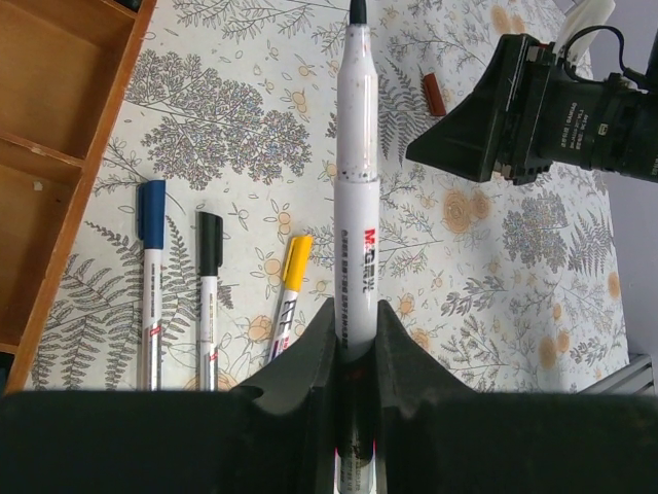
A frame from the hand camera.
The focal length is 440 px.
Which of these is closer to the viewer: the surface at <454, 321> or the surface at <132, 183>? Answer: The surface at <132, 183>.
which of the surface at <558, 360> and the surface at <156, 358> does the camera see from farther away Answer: The surface at <558, 360>.
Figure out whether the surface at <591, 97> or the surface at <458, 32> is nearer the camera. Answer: The surface at <591, 97>.
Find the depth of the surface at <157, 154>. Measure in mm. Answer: 281 mm.
